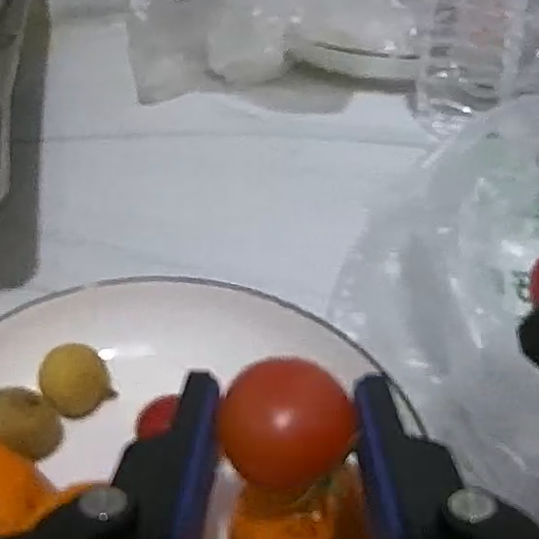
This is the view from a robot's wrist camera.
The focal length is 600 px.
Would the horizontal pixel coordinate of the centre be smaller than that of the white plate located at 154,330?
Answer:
no
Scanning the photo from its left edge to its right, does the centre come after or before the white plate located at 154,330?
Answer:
after
